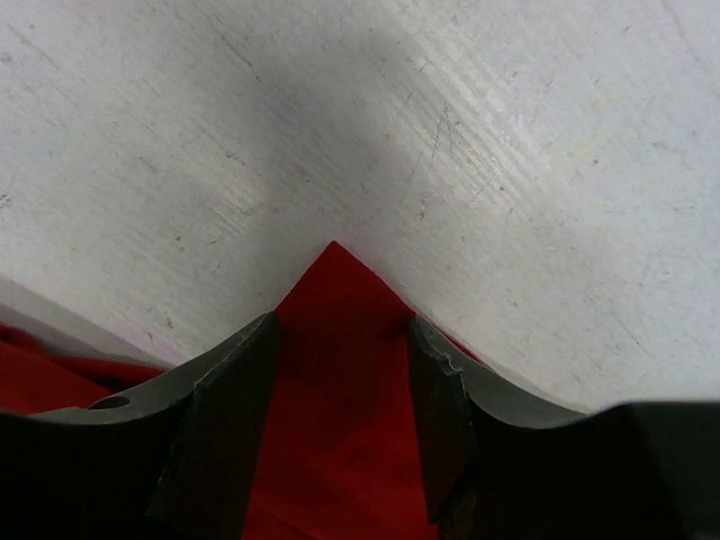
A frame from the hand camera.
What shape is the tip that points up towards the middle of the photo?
A pointed corner, like a triangle.
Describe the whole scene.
A red piece of fabric lies on a pale, scuffed surface with scratches and small marks. Two dark gripper fingers reach in from the bottom corners, on either side of part of the fabric. The rest of the surface in view is mostly empty.
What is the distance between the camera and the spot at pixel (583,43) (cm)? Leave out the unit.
12.6
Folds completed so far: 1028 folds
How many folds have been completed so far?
So far, 1028 folds have been completed.
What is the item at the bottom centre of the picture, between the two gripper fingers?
A piece of red cloth.
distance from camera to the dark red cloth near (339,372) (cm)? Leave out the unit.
16.2
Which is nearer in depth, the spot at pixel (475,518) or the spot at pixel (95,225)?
spot at pixel (475,518)
